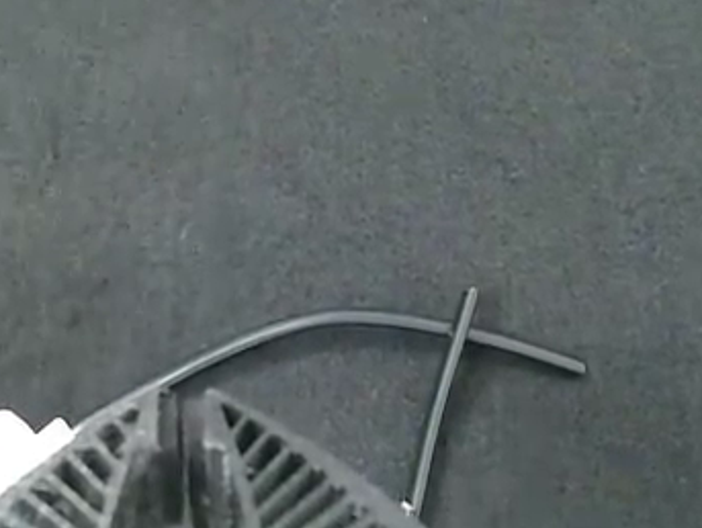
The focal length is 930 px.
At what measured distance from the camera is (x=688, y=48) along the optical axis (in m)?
0.257

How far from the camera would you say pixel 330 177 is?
9.61 inches

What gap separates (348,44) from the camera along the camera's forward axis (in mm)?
259

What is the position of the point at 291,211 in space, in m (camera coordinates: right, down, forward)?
(-0.015, -0.014, 0.241)

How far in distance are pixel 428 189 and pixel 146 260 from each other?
75mm

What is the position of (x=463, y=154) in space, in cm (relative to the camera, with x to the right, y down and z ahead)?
(2.9, -2.8, 24.6)

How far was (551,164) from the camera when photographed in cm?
24.5

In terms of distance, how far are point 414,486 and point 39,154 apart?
5.22 inches

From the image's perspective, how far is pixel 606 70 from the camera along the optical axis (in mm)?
255

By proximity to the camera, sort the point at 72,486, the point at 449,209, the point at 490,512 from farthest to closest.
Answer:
the point at 449,209, the point at 490,512, the point at 72,486

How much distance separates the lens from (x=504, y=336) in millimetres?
228

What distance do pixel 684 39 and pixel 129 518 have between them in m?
0.206

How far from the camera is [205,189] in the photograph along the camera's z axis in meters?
0.243

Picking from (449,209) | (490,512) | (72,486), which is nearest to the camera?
(72,486)

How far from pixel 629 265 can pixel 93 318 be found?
5.23 inches

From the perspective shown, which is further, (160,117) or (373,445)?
(160,117)

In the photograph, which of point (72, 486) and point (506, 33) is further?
point (506, 33)

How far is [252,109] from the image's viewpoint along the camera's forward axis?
0.827ft

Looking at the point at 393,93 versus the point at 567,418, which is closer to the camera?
the point at 567,418

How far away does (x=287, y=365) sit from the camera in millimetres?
226

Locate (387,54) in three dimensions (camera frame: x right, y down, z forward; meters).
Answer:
(0.010, -0.057, 0.258)

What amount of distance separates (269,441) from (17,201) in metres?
0.151

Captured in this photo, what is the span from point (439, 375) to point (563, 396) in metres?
0.029
